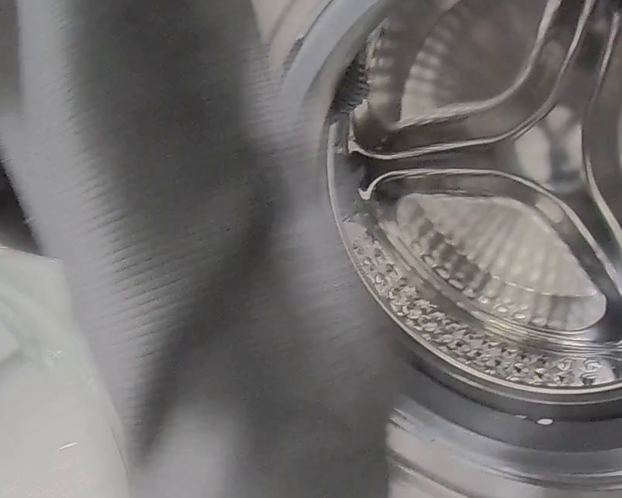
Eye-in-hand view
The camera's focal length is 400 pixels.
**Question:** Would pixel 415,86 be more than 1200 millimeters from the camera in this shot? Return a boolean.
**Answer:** False

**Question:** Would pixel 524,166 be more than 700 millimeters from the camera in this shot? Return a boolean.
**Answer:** False

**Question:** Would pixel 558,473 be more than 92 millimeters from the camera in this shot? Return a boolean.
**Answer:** True

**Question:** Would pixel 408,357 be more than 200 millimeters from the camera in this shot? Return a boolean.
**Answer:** True

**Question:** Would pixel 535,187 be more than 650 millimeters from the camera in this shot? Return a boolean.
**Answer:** False

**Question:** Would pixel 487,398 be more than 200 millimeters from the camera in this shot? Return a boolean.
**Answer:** True

